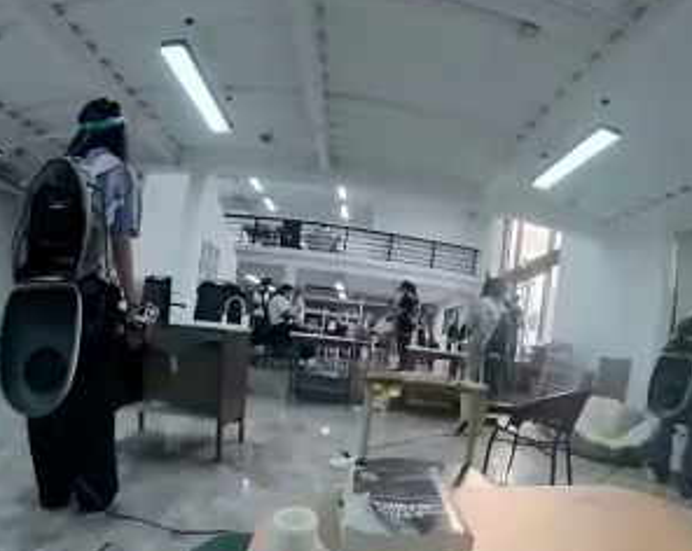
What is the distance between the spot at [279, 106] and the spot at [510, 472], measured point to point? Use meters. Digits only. 3.8
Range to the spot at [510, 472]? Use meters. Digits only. 1.8
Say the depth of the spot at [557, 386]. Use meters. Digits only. 4.1
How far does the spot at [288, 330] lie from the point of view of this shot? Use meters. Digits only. 4.8
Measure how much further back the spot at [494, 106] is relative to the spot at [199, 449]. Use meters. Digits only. 0.9
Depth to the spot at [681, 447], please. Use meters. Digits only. 1.5
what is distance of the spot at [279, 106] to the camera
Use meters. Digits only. 3.6
